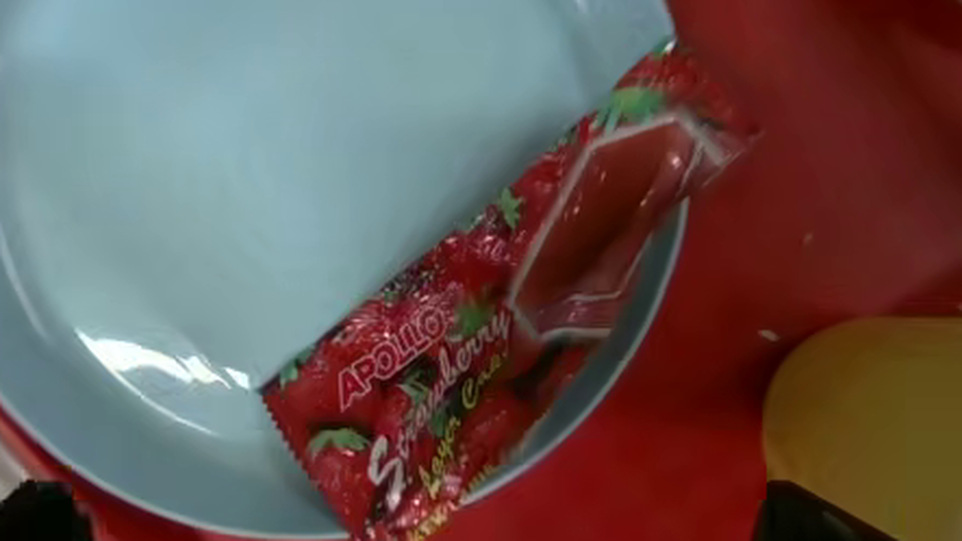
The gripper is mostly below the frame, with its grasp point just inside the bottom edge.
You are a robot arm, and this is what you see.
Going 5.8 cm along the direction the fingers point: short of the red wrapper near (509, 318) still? yes
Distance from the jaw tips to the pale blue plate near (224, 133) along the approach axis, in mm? Depth-wise, along the approach, the pale blue plate near (224, 133) lies in front of the fingers by 116 mm.
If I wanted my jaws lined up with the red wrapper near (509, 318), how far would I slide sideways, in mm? I need to move sideways to line up with the red wrapper near (509, 318), and the move is 22 mm right.
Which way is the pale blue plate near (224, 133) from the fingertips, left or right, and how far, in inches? The lateral offset of the pale blue plate near (224, 133) from the gripper fingertips is 2 in left.
